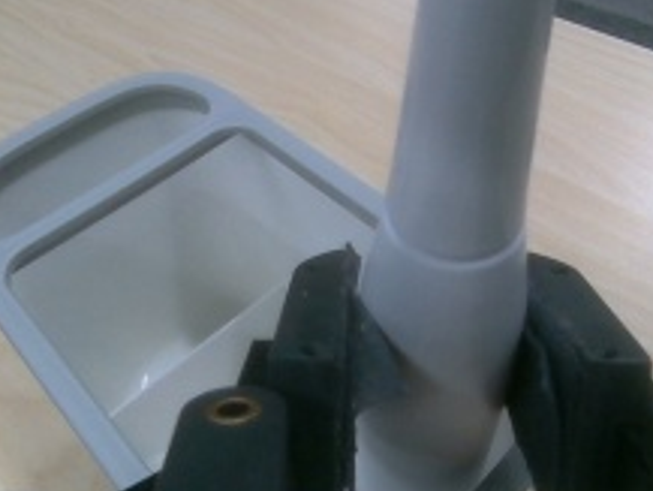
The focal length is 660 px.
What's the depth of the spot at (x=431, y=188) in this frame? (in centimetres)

I'd estimate 7.6 cm.

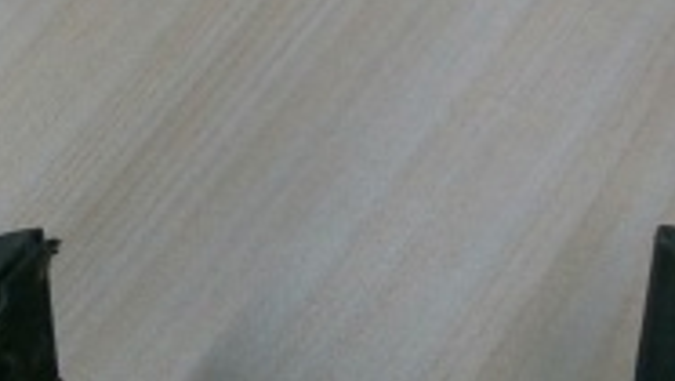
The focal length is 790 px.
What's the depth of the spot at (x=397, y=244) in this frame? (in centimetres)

I'd estimate 12.4 cm.

